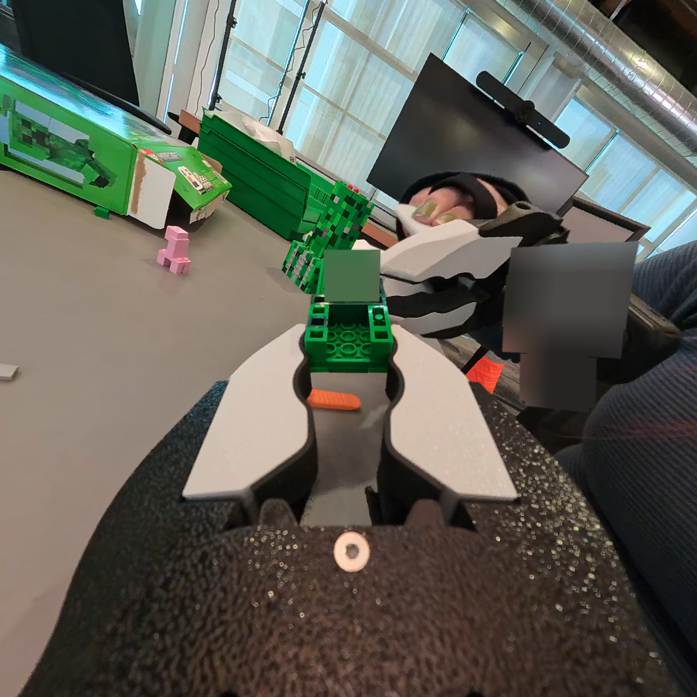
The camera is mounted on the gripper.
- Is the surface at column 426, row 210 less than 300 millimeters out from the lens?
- yep
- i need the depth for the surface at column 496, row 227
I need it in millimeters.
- approximately 146 millimeters
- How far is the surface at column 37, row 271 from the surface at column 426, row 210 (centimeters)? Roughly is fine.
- approximately 26 centimeters
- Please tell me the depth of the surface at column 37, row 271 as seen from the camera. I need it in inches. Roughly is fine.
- approximately 8 inches
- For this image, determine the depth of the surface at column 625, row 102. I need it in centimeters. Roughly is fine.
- approximately 287 centimeters
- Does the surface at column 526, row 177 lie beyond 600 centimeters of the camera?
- nope
